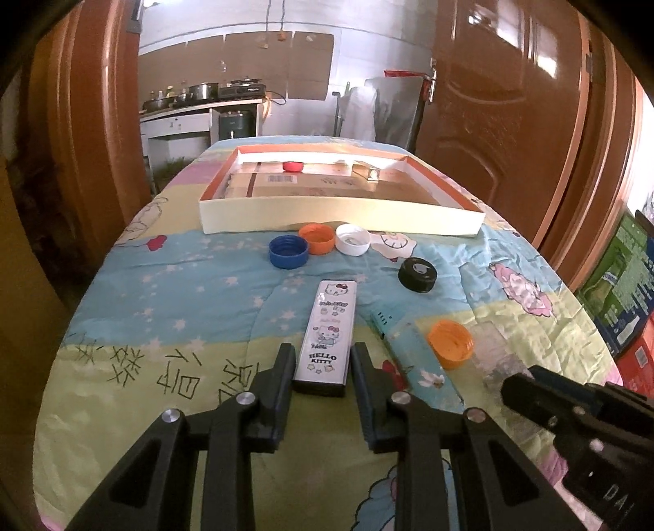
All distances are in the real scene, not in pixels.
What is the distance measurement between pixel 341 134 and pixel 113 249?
1.579 metres

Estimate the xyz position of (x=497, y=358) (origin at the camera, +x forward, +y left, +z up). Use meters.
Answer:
(0.125, -0.108, -0.045)

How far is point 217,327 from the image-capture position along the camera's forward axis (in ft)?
0.449

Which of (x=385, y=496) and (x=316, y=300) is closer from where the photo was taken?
(x=385, y=496)

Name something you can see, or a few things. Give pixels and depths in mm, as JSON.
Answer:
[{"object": "red cap", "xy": [293, 166], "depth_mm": 320}, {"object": "quilt-covered bench", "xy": [164, 311], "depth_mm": 139}, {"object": "white Hello Kitty box", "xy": [329, 333], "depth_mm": 130}]

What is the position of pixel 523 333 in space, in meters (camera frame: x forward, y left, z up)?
(0.152, -0.160, -0.038)

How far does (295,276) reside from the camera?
7.01 inches

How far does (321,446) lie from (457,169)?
3.249 feet

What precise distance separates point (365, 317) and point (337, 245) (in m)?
0.071

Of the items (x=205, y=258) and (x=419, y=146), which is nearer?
(x=205, y=258)

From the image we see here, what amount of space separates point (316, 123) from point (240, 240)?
2075mm

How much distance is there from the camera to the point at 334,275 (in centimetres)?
18.3

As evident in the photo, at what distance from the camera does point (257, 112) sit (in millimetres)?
1311

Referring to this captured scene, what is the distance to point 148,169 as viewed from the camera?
4.567 feet

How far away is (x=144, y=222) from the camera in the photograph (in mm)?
213

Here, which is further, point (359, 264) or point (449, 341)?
point (359, 264)

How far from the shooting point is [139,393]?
97 mm

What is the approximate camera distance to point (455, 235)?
0.250m
